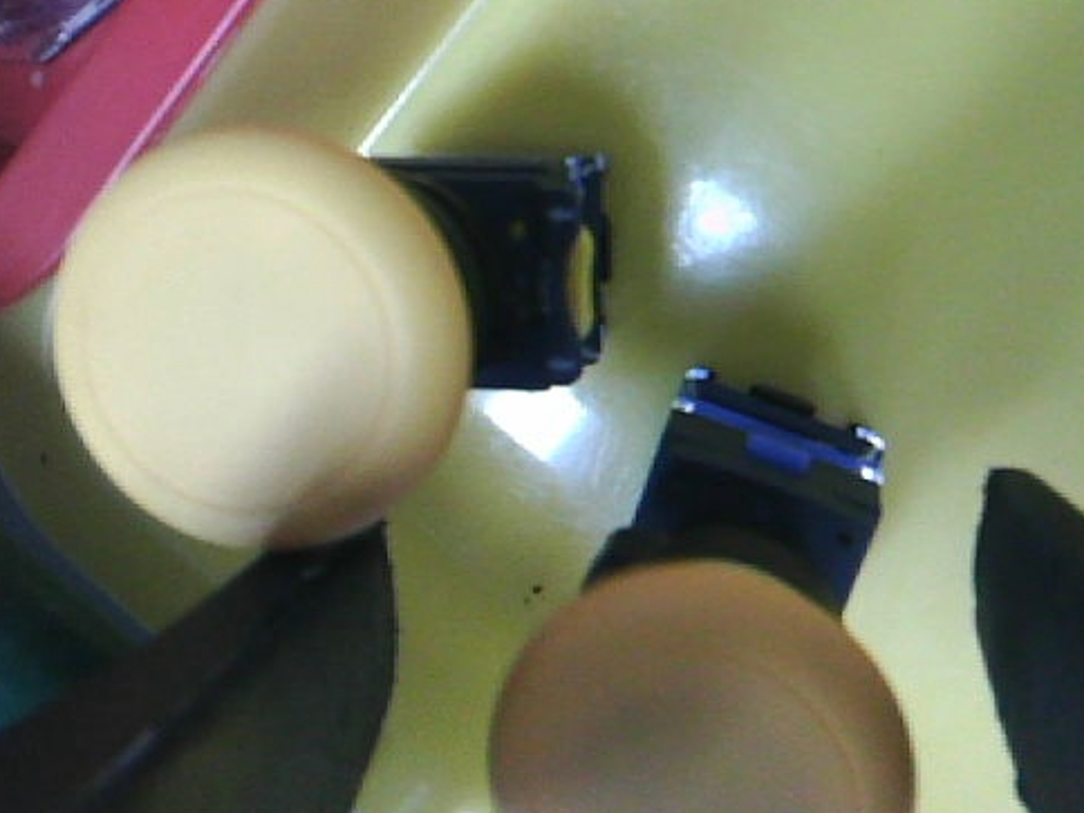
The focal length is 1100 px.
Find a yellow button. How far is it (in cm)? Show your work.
Location: (265, 323)
Edges: (110, 189), (408, 486)
Size in the image = √((408 - 110)² + (486 - 189)²) = 421 px
True size ≈ 3.6 cm
Distance from the camera = focal length × true size / size in the image = 1100 × 3.6 / 421 = 9.4 cm
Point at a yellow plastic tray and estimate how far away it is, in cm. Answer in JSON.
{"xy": [982, 66], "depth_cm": 16.1}
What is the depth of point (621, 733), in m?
0.10
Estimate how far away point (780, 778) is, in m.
0.10
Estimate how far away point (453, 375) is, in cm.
9.9
